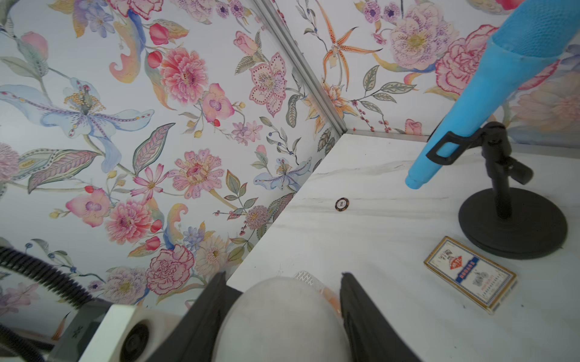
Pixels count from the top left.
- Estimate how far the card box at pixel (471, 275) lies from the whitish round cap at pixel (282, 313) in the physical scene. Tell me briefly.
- 36.4cm
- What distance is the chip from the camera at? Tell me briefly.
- It's 56.0cm away.
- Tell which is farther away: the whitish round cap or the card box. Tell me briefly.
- The card box is deeper.
